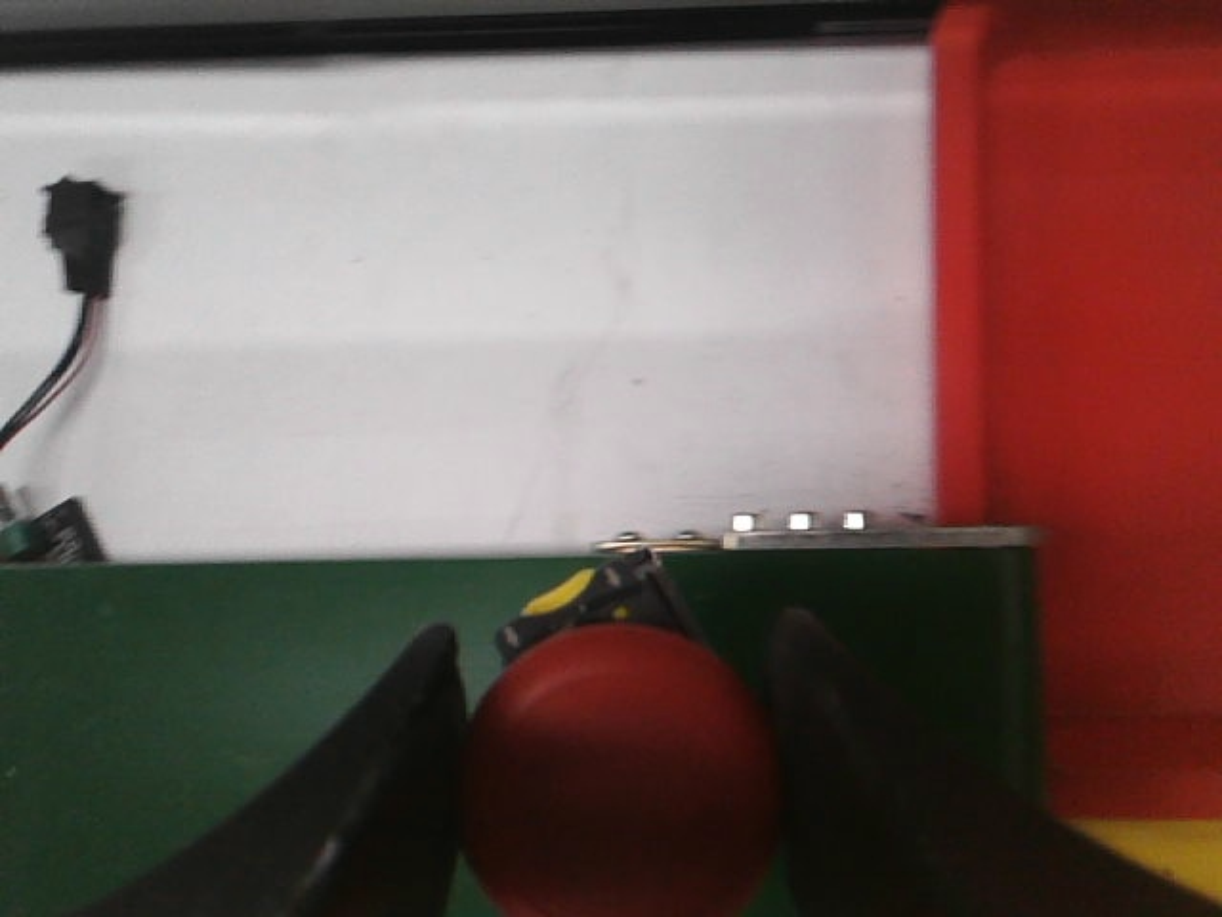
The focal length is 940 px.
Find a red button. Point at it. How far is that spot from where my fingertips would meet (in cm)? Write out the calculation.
Where the fingertips would meet: at (629, 694), depth ≈ 11.7 cm
Red button: at (621, 784), depth ≈ 9.7 cm
Forward = object depth - fingertip depth = 9.7 - 11.7 = -2.0 cm
Right of the fingertips ≈ -0.1 cm
Down from the fingertips ≈ 0.4 cm
Straight-line distance = sqrt(forward^2 + right^2 + down^2) = sqrt((-2.0)^2 + (-0.1)^2 + 0.4^2) = 2.0 cm
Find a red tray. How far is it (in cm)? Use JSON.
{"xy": [1089, 287], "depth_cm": 30.4}
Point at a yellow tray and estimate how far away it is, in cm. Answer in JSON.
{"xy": [1188, 851], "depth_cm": 25.3}
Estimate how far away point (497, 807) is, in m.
0.098
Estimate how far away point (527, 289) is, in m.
0.323
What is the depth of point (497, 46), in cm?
33.7
